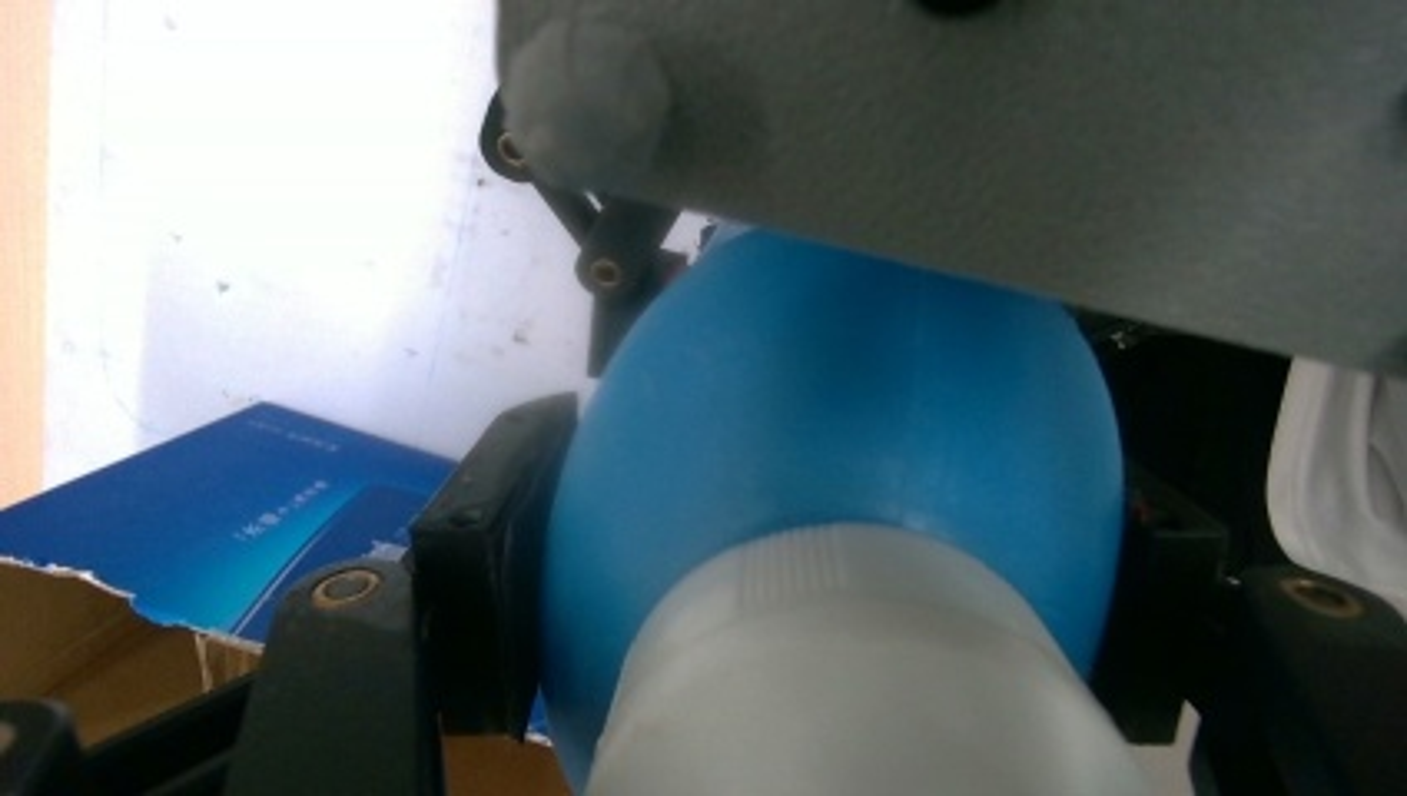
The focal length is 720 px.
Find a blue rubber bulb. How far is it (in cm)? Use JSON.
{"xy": [841, 389], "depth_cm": 6.7}
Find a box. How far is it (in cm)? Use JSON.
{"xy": [154, 555], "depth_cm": 25.4}
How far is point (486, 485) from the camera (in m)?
0.079
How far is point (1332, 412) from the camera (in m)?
0.338
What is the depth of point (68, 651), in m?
0.303
